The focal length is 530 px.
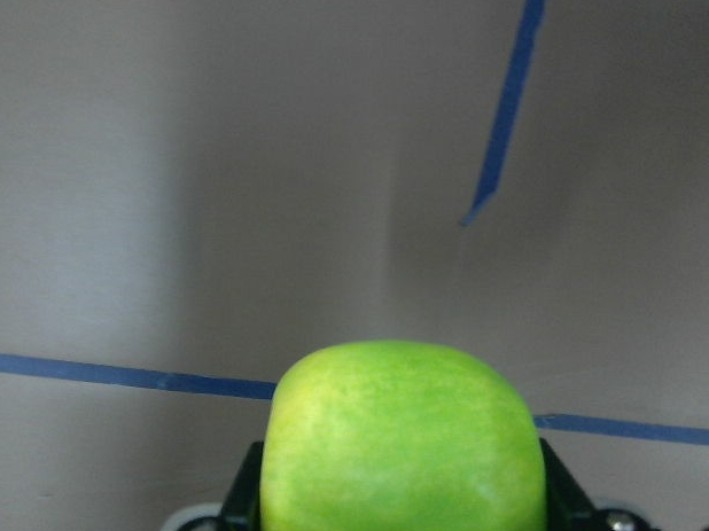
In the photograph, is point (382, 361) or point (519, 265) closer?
point (382, 361)

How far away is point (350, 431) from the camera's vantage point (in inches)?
5.64

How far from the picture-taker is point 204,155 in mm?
216

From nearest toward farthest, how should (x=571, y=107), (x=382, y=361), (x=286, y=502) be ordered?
(x=286, y=502)
(x=382, y=361)
(x=571, y=107)

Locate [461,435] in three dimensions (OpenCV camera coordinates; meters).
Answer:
(0.029, 0.045, 0.142)

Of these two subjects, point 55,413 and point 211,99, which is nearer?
point 211,99

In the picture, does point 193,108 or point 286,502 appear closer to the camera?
point 286,502

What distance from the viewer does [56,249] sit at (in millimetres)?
219

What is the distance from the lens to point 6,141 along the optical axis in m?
0.209

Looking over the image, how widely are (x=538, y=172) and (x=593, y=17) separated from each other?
0.065 meters

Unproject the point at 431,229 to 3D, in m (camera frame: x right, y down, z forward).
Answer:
(0.033, -0.015, 0.230)

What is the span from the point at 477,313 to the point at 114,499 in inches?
7.33

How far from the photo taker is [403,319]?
23.7 centimetres

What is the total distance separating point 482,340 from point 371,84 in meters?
0.122

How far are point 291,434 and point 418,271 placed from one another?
0.108 meters

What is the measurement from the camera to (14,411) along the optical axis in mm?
230

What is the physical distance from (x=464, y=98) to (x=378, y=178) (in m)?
0.048

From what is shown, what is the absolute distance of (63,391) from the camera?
230 millimetres

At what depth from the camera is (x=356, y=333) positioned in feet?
0.775

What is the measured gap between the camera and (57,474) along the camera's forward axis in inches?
9.35

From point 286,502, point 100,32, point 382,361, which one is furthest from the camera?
point 100,32

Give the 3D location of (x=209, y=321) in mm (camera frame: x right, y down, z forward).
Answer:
(-63, 24, 230)

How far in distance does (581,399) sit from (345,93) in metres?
0.178
